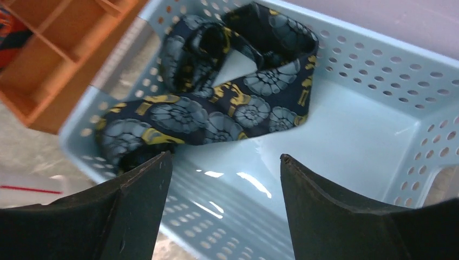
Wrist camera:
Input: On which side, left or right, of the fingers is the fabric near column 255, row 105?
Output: Right
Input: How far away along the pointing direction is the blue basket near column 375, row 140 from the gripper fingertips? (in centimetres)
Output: 6 centimetres
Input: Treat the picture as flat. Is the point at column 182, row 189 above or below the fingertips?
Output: Below
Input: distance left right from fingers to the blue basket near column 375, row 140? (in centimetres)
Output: Right 15 centimetres
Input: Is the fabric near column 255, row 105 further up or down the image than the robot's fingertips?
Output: Up
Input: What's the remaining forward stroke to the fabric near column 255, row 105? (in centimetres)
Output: 10 centimetres
